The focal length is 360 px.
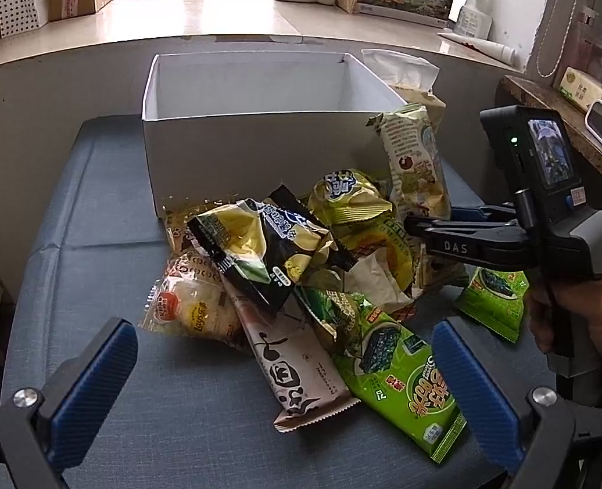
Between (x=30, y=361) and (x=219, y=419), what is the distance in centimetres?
17.3

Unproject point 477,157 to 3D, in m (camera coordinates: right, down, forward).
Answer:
(0.450, -0.213, 0.804)

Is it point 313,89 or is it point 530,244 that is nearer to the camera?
point 530,244

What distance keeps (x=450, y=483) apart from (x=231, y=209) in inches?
11.08

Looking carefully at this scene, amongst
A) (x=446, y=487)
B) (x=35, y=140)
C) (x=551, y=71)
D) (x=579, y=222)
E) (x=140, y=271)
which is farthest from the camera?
(x=551, y=71)

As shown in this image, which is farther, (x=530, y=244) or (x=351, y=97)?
(x=351, y=97)

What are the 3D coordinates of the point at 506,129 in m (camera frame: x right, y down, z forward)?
(0.126, -0.067, 0.183)

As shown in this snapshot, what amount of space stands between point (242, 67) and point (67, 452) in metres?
0.499

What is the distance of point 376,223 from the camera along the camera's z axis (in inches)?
14.21

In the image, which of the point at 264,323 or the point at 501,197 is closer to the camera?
the point at 264,323

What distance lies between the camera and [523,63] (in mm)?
637

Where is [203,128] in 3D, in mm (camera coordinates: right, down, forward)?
(-88, -105, 304)

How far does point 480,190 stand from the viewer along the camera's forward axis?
0.904 m

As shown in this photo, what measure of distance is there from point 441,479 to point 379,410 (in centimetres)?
8.2

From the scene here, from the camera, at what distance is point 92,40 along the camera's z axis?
17.10 inches

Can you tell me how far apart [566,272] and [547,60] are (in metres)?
0.754

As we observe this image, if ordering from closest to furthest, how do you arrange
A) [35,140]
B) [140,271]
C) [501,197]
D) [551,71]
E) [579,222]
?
[579,222] < [140,271] < [35,140] < [551,71] < [501,197]

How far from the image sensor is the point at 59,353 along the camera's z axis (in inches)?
9.57

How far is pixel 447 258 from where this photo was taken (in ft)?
0.777

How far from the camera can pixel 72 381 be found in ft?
0.239

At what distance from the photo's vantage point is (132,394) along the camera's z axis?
237mm

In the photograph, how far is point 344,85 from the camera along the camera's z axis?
20.06 inches

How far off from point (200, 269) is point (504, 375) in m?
0.251
